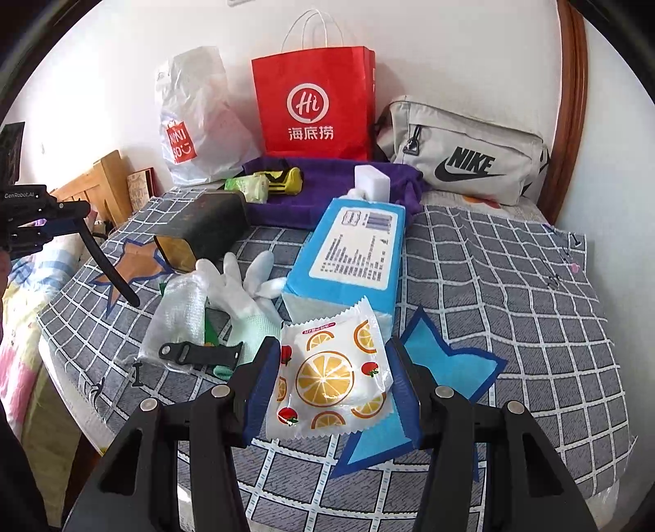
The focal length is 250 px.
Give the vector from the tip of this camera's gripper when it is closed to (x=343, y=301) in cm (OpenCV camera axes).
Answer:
(0.7, -2.0, 5.7)

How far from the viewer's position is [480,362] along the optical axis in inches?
7.27

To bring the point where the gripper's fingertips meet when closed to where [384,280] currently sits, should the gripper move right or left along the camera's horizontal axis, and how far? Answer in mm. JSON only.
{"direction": "right", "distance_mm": 39}

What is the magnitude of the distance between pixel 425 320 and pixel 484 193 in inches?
13.40

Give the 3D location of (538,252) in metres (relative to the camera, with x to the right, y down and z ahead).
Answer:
(0.329, -0.041, 0.304)

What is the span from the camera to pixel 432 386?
3.10 inches

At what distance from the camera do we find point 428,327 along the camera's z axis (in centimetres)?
22.8

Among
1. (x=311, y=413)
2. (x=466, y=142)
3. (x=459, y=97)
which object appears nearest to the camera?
(x=311, y=413)

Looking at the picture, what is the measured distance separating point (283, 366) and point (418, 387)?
0.066 metres

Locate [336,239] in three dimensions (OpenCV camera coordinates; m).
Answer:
(0.003, -0.037, 0.235)

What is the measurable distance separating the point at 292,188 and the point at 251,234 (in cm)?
11.8

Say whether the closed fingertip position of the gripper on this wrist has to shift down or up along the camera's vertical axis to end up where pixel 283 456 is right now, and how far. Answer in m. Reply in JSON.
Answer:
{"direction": "down", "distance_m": 0.094}

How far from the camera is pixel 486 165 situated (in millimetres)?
373

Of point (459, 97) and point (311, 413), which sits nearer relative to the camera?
point (311, 413)

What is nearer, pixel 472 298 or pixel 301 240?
pixel 472 298

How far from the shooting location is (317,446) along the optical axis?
0.155 meters

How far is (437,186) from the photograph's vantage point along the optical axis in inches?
17.22

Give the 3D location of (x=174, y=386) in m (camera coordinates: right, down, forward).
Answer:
(-0.149, 0.101, 0.188)

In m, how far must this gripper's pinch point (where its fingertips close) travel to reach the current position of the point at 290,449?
0.099

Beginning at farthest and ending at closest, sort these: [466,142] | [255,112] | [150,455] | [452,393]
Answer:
[255,112] → [466,142] → [452,393] → [150,455]

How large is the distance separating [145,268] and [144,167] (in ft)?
2.322

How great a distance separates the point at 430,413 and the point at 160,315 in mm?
272

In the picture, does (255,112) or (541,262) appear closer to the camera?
(541,262)

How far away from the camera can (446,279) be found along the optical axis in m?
0.268

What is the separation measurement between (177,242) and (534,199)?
80.3 centimetres

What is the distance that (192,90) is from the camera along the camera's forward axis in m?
0.336

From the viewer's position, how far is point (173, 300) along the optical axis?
0.233 m
